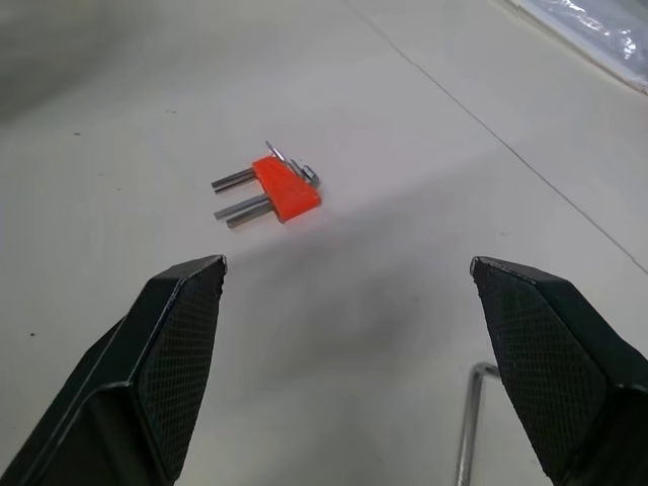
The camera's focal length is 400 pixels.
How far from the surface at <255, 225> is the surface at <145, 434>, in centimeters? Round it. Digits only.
18

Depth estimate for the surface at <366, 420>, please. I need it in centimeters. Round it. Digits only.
16

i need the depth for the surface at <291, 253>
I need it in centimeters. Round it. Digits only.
23

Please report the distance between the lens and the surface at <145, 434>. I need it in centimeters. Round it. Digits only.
6

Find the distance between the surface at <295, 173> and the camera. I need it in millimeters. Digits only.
251

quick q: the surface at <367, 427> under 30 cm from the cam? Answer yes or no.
yes

